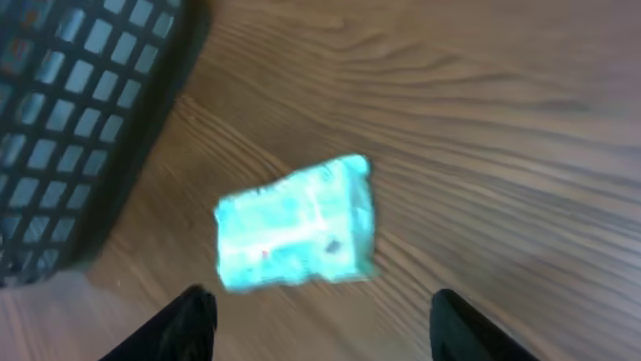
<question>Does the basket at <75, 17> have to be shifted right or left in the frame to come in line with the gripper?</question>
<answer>right</answer>
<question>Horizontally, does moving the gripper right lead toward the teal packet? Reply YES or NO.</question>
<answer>NO</answer>
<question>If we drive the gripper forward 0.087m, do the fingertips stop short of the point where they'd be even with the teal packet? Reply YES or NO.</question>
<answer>YES</answer>
